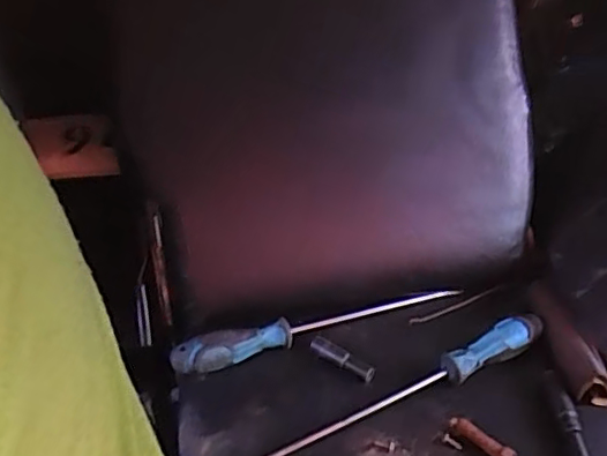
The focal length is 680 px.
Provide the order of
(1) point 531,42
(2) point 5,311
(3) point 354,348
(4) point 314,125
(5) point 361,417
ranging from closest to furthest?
(2) point 5,311 < (5) point 361,417 < (3) point 354,348 < (4) point 314,125 < (1) point 531,42

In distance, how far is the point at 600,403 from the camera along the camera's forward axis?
597mm

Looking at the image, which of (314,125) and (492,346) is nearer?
(492,346)

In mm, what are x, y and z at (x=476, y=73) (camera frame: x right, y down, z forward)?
(172, -153, 666)

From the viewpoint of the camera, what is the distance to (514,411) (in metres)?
0.590

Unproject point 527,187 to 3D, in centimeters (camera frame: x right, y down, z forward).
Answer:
(22.8, -4.1, 68.0)

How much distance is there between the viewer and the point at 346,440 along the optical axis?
58.1cm

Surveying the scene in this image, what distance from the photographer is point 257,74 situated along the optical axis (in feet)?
2.602

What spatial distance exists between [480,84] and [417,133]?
0.260ft

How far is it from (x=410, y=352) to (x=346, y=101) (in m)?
0.262

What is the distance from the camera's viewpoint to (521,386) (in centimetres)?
60.7

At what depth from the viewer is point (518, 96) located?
0.679 metres

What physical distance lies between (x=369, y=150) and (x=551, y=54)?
0.397 meters

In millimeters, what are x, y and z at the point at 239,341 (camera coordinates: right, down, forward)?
(-58, 103, 624)

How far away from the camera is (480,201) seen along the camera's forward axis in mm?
673

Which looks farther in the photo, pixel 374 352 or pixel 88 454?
pixel 374 352

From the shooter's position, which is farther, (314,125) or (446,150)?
(314,125)

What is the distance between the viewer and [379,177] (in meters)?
0.697

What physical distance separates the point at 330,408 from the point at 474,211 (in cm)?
24.1

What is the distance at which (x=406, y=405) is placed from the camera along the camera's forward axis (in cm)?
60.8

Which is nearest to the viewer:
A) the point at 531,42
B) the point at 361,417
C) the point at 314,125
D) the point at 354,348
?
the point at 361,417

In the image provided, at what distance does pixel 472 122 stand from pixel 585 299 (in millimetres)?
200

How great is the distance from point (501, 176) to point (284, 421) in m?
0.317
